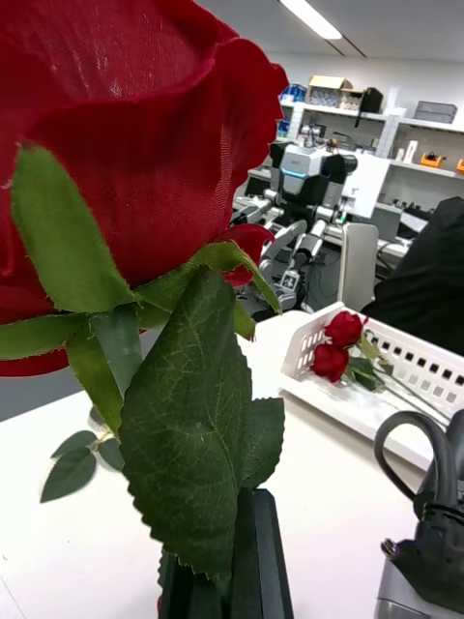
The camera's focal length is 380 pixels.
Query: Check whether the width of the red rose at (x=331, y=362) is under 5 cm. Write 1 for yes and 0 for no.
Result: 0
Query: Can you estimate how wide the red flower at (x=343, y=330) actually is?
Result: 5.9 cm.
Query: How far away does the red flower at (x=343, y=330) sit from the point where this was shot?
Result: 72.3 cm.
